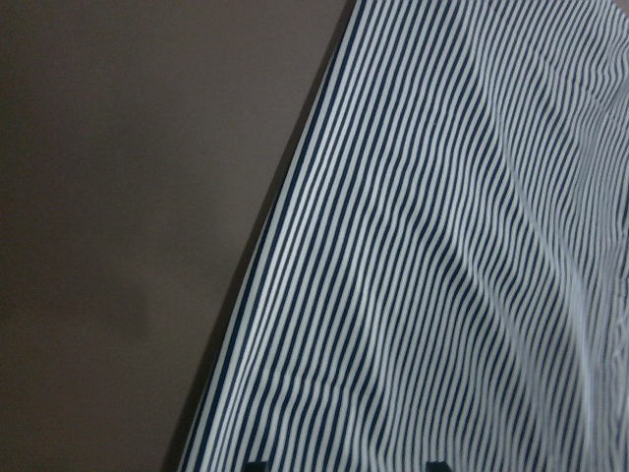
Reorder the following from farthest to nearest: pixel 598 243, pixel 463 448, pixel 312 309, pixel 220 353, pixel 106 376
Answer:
pixel 598 243
pixel 463 448
pixel 312 309
pixel 220 353
pixel 106 376

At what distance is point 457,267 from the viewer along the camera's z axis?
1.004 feet

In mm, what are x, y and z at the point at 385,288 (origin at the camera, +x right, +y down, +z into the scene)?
(44, 31, 281)

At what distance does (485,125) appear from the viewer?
0.32 metres

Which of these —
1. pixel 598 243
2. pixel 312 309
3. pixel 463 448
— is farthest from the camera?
pixel 598 243

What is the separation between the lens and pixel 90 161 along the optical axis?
21.1cm

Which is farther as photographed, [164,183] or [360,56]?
[360,56]

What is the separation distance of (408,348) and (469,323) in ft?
0.18

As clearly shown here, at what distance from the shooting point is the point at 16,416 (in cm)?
19.8

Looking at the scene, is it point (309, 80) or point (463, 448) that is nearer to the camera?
point (309, 80)

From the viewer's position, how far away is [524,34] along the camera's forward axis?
34.8cm

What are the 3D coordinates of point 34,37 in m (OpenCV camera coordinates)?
(-0.123, -0.088, 0.199)

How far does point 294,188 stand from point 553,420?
10.61 inches

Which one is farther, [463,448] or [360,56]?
[463,448]

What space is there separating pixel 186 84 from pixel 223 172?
0.05 meters

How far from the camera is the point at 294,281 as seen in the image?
25.5 cm

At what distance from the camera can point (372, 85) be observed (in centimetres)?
28.0

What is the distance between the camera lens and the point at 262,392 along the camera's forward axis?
246 mm

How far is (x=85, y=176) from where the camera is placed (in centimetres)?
21.0

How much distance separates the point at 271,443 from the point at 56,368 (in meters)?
0.12

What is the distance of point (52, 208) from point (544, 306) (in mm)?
328

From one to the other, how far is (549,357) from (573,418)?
58mm

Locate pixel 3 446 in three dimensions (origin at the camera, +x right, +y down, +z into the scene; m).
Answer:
(-0.135, 0.090, 0.196)
